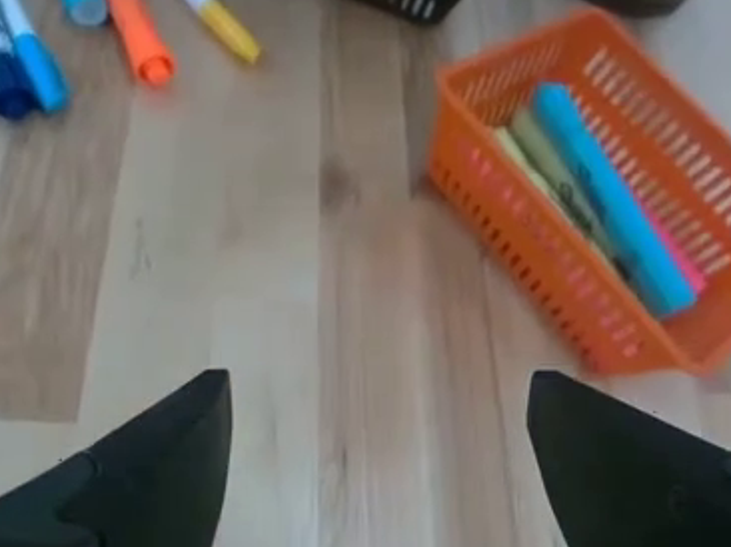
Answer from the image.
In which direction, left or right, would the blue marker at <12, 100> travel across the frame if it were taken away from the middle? left
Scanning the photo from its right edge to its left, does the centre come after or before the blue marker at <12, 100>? before
